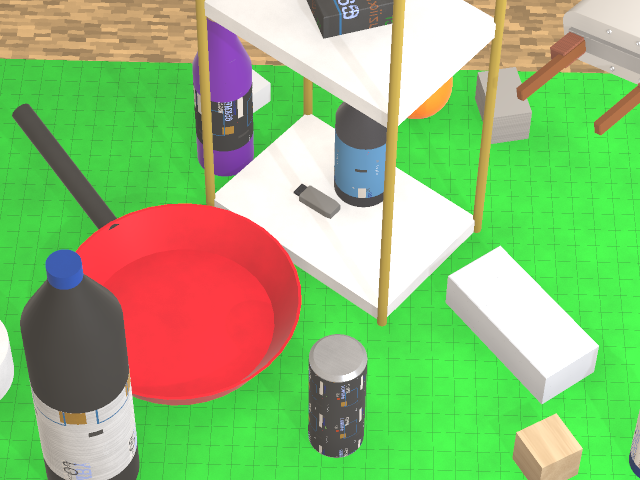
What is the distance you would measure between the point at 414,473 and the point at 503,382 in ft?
0.452

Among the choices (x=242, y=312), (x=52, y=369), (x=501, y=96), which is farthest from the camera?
(x=501, y=96)

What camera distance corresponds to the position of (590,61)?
1945 mm

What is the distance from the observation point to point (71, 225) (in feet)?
6.940

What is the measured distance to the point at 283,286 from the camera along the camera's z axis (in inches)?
80.14

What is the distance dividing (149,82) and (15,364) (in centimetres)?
39.3

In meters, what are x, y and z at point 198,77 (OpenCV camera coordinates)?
(-0.122, -0.163, 2.057)

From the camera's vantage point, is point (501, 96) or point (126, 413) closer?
point (126, 413)

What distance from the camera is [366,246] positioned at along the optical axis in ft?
6.819

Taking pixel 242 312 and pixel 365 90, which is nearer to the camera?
pixel 365 90

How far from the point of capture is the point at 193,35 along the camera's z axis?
11.158 feet

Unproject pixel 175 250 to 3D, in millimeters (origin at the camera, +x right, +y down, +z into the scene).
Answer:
(-147, 11, 2091)

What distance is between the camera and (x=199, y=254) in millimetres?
2088

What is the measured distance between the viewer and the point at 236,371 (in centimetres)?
199.8

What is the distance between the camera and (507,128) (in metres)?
2.175

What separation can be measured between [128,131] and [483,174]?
403 millimetres

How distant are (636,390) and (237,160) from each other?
0.480 metres
